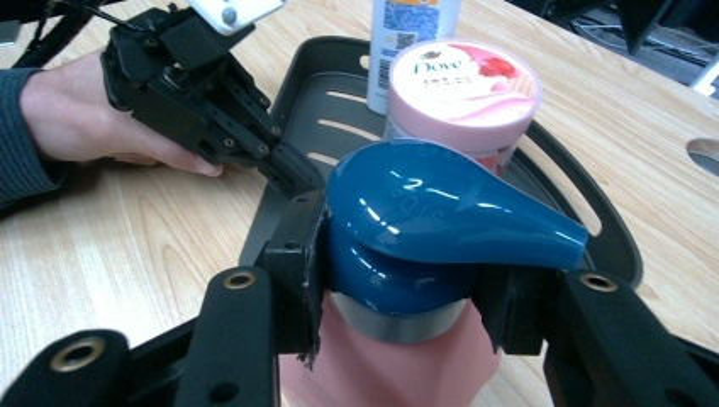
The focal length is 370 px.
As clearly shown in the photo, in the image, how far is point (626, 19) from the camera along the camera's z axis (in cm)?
146.9

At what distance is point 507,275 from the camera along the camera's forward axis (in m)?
0.078

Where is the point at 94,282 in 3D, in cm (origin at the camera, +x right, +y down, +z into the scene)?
(-15.8, 4.7, 21.8)

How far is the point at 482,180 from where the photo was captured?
0.259 ft

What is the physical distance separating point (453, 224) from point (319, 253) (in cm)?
3.2

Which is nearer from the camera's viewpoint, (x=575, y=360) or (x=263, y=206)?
(x=575, y=360)

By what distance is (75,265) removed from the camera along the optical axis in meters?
0.225

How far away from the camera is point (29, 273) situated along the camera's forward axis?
0.722ft

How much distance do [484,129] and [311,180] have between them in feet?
0.362

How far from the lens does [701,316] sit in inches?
8.44

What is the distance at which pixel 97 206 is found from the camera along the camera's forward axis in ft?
0.828

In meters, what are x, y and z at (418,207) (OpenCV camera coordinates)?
(0.012, 0.001, 0.076)

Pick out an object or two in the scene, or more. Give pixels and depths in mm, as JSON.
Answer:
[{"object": "Dove jar", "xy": [462, 87], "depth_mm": 228}, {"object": "pink bottle", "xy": [399, 356], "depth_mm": 93}]

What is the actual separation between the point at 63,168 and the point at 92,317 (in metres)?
0.103

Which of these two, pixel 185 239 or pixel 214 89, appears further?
pixel 185 239

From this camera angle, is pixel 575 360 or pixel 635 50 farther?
pixel 635 50

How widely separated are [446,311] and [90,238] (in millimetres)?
244

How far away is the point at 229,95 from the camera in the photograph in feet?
0.738
